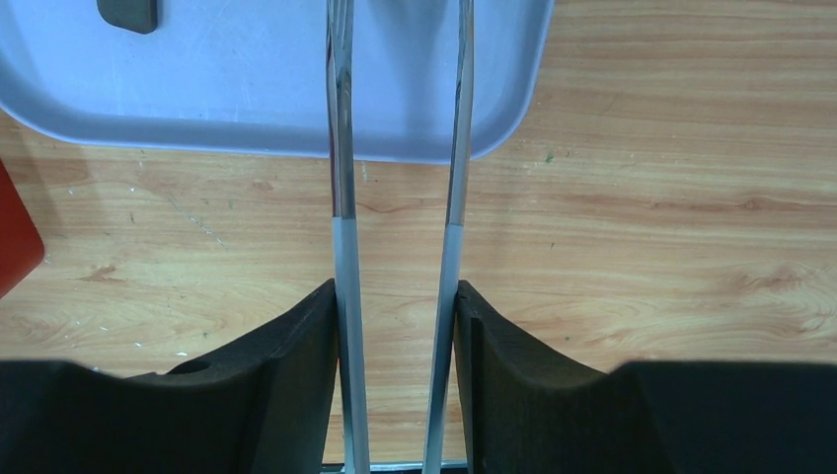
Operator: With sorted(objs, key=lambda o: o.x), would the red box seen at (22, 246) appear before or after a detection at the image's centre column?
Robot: Before
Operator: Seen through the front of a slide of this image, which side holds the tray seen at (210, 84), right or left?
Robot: Left
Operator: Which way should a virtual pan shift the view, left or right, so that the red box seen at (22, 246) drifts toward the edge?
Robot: Right
